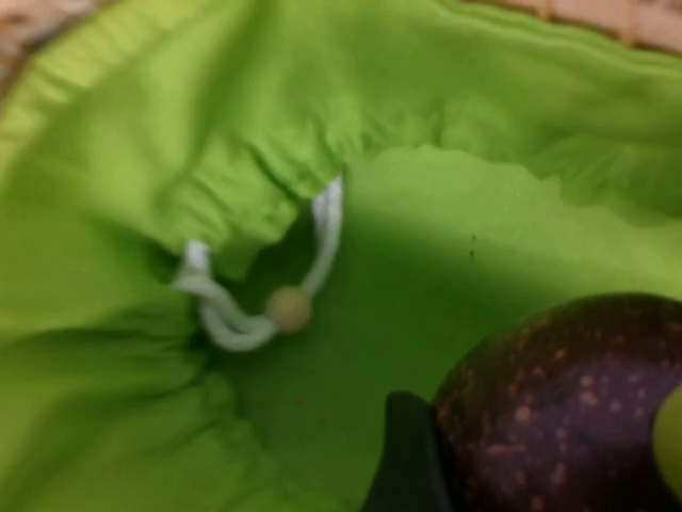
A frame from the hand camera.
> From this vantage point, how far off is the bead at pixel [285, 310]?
Roughly 202 mm from the viewpoint.
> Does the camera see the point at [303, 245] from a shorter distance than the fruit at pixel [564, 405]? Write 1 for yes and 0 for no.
0
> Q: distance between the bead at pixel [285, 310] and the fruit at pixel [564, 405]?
approx 115 mm
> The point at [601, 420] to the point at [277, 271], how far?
~134 mm
